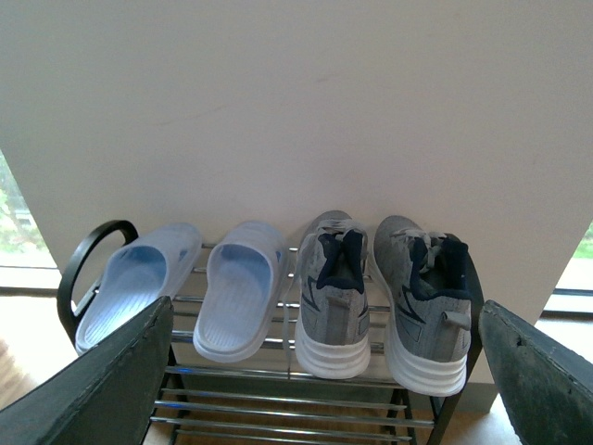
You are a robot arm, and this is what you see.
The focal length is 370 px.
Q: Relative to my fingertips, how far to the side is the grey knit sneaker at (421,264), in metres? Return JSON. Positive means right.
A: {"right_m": 0.122}
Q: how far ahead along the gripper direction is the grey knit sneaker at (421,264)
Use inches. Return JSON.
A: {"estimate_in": 9.4}
